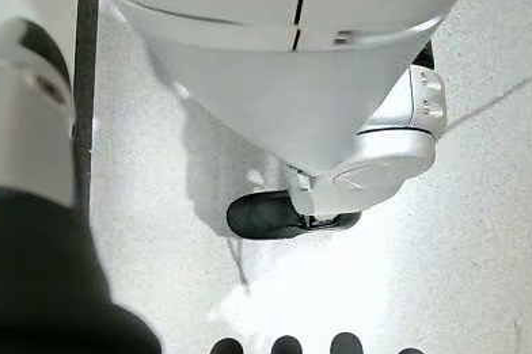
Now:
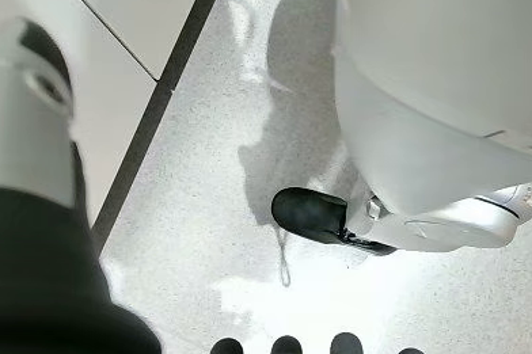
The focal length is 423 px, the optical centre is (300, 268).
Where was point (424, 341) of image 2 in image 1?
[418, 291]
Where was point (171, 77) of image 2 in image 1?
[84, 139]
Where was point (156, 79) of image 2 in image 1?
[68, 146]
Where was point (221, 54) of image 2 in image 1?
[123, 98]
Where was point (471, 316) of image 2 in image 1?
[453, 251]
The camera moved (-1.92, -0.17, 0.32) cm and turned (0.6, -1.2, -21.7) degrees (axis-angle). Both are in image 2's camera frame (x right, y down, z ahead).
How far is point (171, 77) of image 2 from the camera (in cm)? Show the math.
Same point in image 1: (84, 139)
Lens distortion: small
Corrected for the turn = (84, 139) rotated by (-0.6, 1.2, 21.7) degrees = (157, 77)
Disparity in x = 157 - 171 = -14 px
Pixels from centre = 157 - 300 = -143 px
Depth = (focal length * move right - pixels from centre * move ahead) / disparity = (423 * (-1.92) - (-143) * 0.32) / (-14) = (-812.16 - (-45.76)) / (-14) = -766.4 / (-14) = 54.7 cm
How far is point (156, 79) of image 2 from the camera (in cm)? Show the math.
Same point in image 1: (68, 146)
Lens distortion: too large to triangulate
Depth: about 50.5 cm
